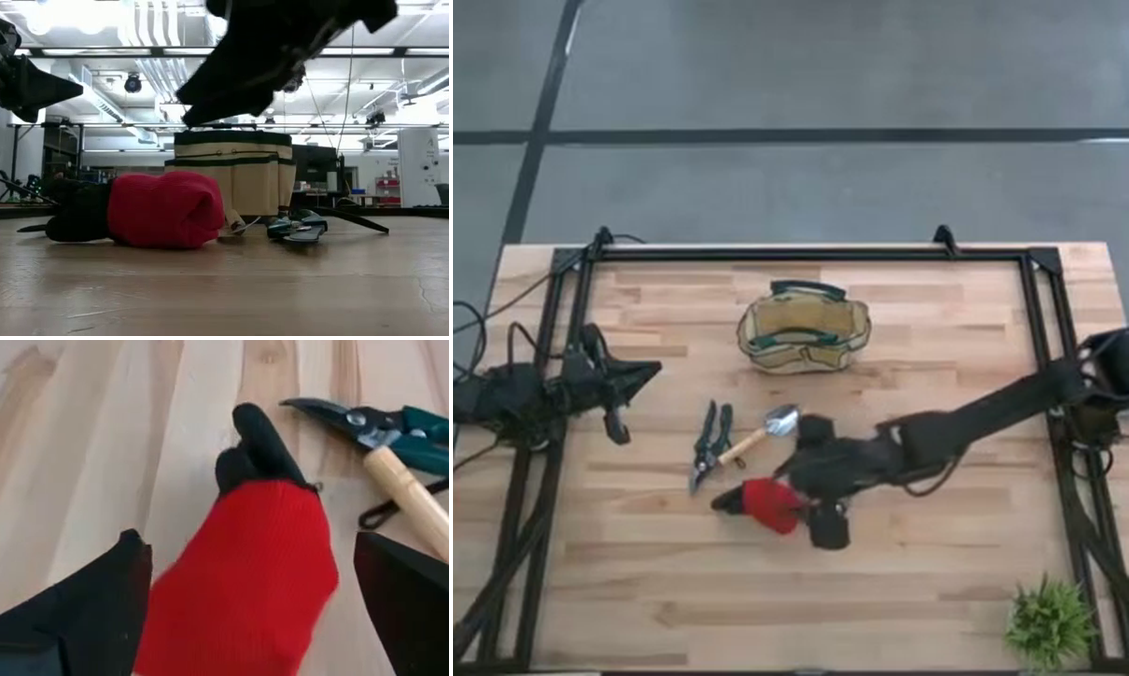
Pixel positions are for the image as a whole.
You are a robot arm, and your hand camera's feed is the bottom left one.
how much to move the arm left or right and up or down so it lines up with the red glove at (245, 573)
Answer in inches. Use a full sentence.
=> In the wrist camera view, aligning the jaws with the red glove at (245, 573) takes a move of 0.1 inches left and 1.2 inches down.
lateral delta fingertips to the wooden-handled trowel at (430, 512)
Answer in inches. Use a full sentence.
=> The arm's lateral step to align the jaws with the wooden-handled trowel at (430, 512) is 3.8 inches right.
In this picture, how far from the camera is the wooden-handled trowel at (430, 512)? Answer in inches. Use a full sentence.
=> Measured from the camera, the wooden-handled trowel at (430, 512) is 8.3 inches away.
